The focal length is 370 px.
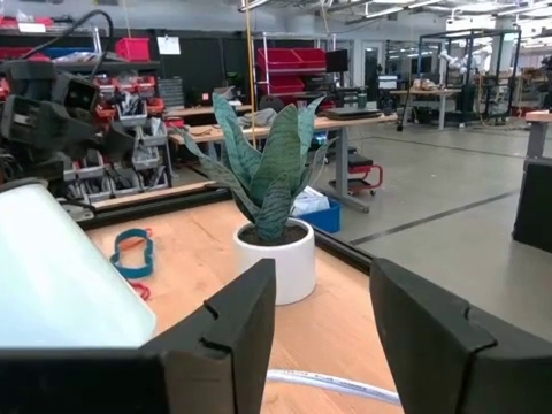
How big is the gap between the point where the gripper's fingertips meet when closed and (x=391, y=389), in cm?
24.0

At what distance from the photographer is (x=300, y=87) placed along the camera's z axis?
15.894 ft

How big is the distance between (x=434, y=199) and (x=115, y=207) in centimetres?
312.5

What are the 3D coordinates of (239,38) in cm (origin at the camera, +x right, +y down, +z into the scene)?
(-45.4, -212.8, 468.4)

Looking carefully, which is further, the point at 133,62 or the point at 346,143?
the point at 346,143

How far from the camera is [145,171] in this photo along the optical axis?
232.6 centimetres

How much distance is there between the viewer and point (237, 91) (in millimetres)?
4624

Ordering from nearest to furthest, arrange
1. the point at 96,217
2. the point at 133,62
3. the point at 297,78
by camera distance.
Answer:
the point at 96,217 < the point at 133,62 < the point at 297,78

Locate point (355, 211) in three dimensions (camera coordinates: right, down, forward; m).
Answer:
(0.696, 0.035, 3.204)

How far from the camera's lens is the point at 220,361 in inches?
2.08

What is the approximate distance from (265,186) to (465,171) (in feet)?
14.112

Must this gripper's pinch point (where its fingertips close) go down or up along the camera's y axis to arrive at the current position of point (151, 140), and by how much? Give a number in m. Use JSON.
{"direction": "up", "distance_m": 0.405}

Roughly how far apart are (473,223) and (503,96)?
3493 millimetres

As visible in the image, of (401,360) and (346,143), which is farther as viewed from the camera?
(346,143)

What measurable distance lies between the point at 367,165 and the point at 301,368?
335.6 cm

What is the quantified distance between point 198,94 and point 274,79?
0.987 metres

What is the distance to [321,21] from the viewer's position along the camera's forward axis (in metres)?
5.205

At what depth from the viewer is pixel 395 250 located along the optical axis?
245.5cm

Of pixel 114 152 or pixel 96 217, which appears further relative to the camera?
pixel 96 217

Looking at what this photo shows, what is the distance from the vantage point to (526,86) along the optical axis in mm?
5139

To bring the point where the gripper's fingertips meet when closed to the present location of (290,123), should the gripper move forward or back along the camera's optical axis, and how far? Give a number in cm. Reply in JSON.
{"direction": "forward", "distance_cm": 23.9}

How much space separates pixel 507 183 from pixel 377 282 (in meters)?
4.274

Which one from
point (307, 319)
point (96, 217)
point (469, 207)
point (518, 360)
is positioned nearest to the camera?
point (518, 360)

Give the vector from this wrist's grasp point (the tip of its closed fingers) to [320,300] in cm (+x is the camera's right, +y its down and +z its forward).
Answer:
(3.8, 8.9, 31.5)

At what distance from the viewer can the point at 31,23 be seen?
3372 mm

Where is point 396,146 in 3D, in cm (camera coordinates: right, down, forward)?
(172.2, -86.4, 525.5)

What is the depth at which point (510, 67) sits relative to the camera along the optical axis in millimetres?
5168
